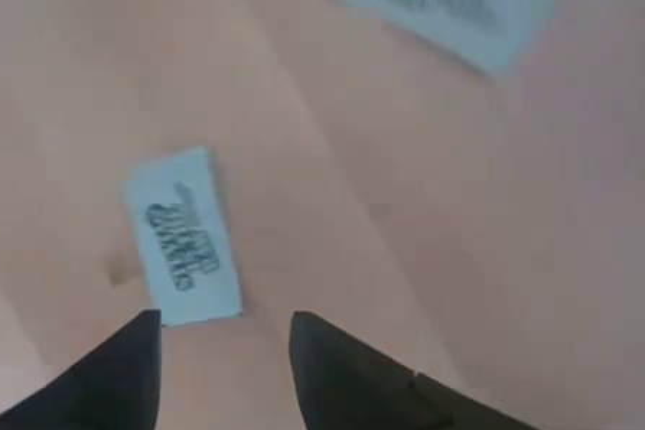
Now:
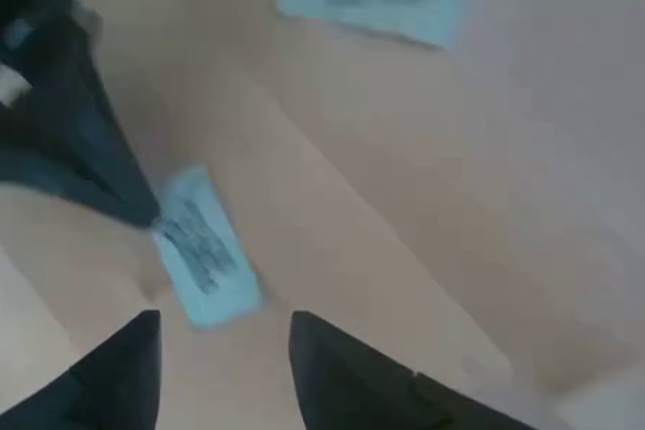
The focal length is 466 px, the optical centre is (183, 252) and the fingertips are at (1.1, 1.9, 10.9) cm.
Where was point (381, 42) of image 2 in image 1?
[433, 57]
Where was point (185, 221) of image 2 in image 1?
[172, 206]
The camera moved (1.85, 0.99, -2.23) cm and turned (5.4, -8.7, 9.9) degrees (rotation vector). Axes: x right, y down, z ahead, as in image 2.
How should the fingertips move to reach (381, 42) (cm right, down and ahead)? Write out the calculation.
In image 1: (433, 57)
Lens distortion: small
With the camera's turn undone = (433, 57) rotated by (-5.4, 8.7, -9.9) degrees = (483, 44)
Disparity in x = 483 - 381 = 102 px
Pixels from centre = 483 - 183 = 300 px
Depth = (focal length × move right - pixels from centre × move ahead) / disparity = (466 × 1.85 - 300 × (-2.23)) / 102 = (862.1 - (-669)) / 102 = 1531.1 / 102 = 15.0 cm
Right of the camera = (x - centre x) × depth / focal length = (381 - 183) × 15.0 / 466 = 6.4 cm
Down from the camera = (y - centre y) × depth / focal length = (42 - 252) × 15.0 / 466 = -6.8 cm
From the fingertips = (right, down, depth) - fingertips = (6.4, -6.8, 15.0) - (1.1, 1.9, 10.9) = (5.3, -8.7, 4.1) cm
Is that point where the fingertips would close? no
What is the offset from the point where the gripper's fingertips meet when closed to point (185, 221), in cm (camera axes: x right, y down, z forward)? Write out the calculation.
In image 1: (172, 206)
Lens distortion: small
With the camera's turn undone = (172, 206) rotated by (-5.4, 8.7, -9.9) degrees = (239, 246)
Disparity in x = 239 - 185 = 54 px
Pixels from centre = 239 - 183 = 56 px
Depth = (focal length × move right - pixels from centre × move ahead) / disparity = (466 × 1.85 - 56 × (-2.23)) / 54 = (862.1 - (-124.88)) / 54 = 986.98 / 54 = 18.3 cm
Right of the camera = (x - centre x) × depth / focal length = (185 - 183) × 18.3 / 466 = 0.1 cm
Down from the camera = (y - centre y) × depth / focal length = (221 - 252) × 18.3 / 466 = -1.2 cm
From the fingertips = (right, down, depth) - fingertips = (0.1, -1.2, 18.3) - (1.1, 1.9, 10.9) = (-1.0, -3.1, 7.4) cm
Is that point where the fingertips would close? no
